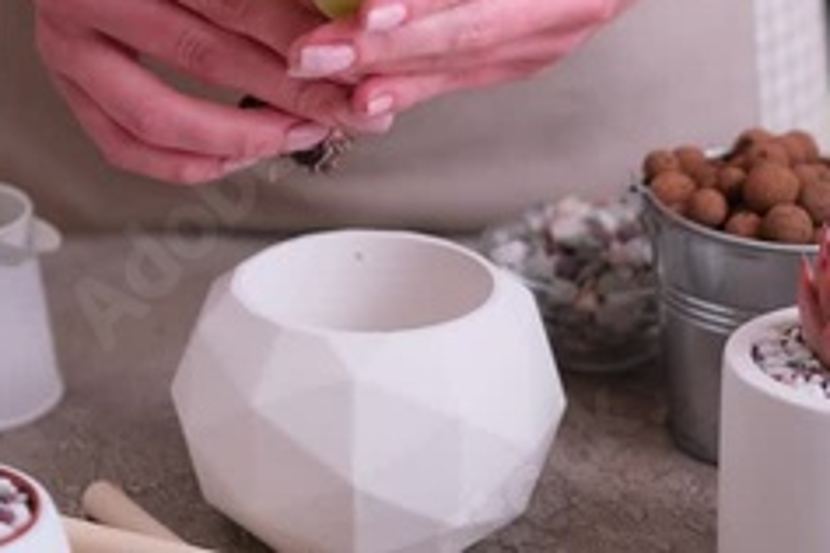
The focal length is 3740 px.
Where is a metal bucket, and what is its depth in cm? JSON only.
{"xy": [716, 309], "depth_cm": 119.3}
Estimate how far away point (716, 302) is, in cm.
119.5
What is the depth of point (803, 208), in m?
1.201
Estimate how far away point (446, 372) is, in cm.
111.6
